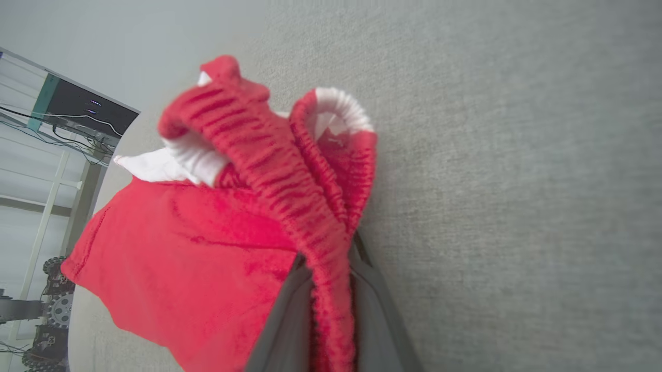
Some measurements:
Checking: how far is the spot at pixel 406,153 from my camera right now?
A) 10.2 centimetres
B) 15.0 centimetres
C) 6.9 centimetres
A
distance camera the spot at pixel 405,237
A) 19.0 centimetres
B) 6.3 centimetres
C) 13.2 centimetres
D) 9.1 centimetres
D
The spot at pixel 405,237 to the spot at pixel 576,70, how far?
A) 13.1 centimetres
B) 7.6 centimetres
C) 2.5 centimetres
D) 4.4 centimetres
B
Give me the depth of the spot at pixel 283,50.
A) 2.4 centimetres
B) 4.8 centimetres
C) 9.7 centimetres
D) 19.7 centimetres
D
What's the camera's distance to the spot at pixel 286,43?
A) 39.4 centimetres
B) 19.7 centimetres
B
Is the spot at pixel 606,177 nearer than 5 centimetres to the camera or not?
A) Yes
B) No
B
